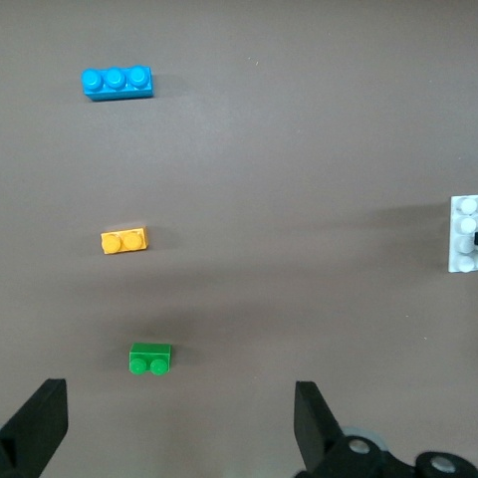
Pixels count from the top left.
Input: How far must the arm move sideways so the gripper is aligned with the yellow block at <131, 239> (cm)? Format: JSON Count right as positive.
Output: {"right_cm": -10.0}
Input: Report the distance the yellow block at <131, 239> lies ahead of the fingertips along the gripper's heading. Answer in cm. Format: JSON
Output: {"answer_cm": 40.1}
